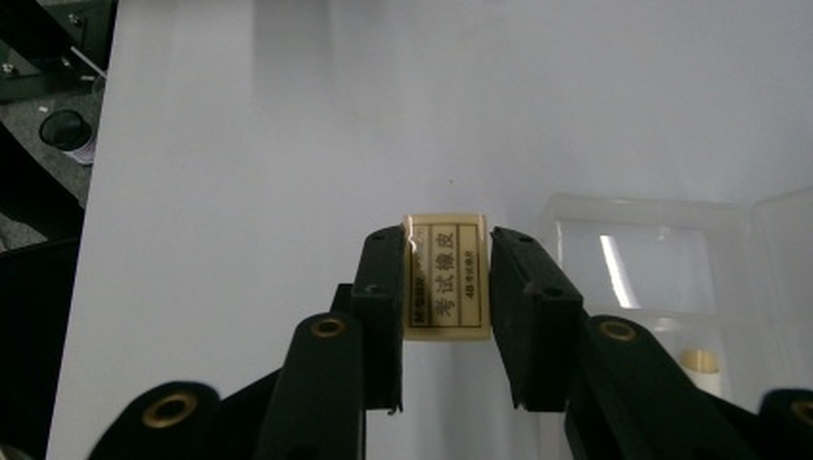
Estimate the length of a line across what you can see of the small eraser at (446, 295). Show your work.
Physical size ≈ 2.7 cm
Opposite edges: (446, 215), (446, 340)
Size in the image = 340 - 215 = 125 px
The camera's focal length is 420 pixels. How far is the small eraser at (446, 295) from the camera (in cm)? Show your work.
Depth = focal length * physical size / size in the image = 420 * 2.7 / 125 = 9.1 cm
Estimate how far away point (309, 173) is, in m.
0.187
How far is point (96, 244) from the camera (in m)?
0.178
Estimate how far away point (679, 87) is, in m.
0.198
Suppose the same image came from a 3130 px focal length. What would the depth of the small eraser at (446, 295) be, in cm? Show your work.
Depth = focal length * physical size / size in the image = 3130 * 2.7 / 125 = 67.6 cm
